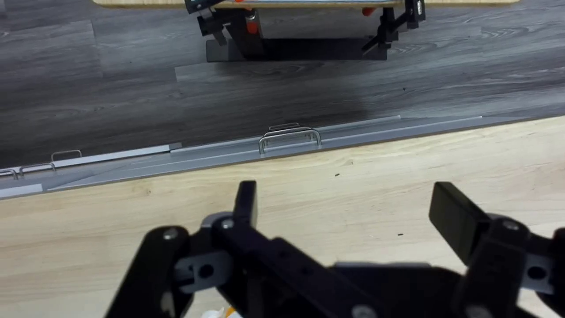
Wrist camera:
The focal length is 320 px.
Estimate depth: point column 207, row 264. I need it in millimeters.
113 mm
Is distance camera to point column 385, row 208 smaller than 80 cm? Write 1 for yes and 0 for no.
1
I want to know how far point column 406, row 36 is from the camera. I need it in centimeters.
133.1 cm
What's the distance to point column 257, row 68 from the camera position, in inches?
52.5 in
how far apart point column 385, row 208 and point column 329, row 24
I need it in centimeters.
103.1 cm
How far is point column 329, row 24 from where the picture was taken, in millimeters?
1291 mm
